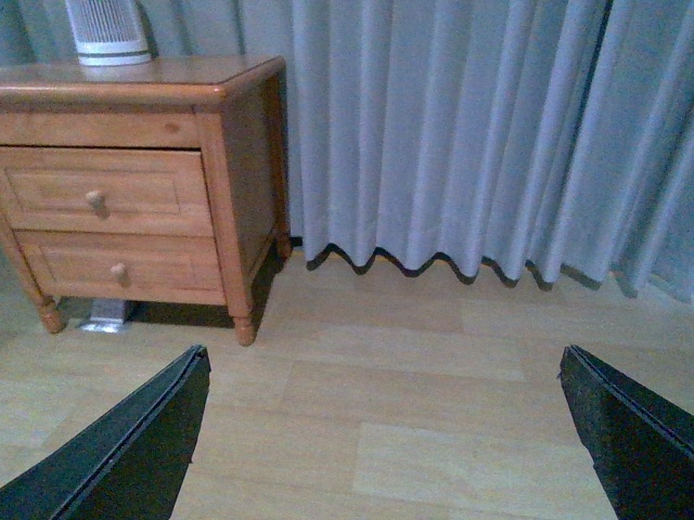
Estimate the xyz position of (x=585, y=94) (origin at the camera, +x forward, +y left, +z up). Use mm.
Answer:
(768, -427, 306)

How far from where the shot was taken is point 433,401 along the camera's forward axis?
2.470ft

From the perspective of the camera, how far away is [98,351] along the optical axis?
86.2 centimetres

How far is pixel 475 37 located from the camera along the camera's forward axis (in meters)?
0.774

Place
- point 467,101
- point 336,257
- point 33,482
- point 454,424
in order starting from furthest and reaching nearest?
point 336,257, point 467,101, point 454,424, point 33,482

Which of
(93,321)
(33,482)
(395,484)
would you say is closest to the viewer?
(33,482)

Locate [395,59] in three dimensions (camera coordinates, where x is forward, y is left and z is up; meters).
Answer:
(0.802, -0.090, 0.385)

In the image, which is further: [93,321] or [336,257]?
[336,257]

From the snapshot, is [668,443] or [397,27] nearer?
[668,443]

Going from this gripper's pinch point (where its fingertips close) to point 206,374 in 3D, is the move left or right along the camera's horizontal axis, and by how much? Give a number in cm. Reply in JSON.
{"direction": "left", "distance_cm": 4.1}

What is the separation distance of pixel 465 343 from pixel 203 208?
22.22 inches

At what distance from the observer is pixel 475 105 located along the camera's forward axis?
0.825 metres

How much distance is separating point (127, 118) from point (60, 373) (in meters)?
0.511

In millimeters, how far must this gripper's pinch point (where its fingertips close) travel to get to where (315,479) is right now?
608

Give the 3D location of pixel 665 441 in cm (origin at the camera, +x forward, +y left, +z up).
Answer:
(7.2, -5.4, -3.0)

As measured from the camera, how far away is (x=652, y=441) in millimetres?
75

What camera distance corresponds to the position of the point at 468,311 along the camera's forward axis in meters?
0.962

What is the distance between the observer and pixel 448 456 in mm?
660

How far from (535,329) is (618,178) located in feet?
1.106

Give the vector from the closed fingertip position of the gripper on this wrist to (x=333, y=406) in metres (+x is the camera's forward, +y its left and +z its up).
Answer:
(0.645, 0.032, -0.223)

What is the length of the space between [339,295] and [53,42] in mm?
795

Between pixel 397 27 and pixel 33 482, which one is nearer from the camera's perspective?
pixel 33 482

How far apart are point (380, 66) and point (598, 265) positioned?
57.9cm

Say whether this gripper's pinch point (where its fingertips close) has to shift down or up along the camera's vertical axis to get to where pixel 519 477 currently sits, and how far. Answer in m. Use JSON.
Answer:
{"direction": "down", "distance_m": 0.290}

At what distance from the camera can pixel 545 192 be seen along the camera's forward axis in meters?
0.855

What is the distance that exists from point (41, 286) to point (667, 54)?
45.64 inches

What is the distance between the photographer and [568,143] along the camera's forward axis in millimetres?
808
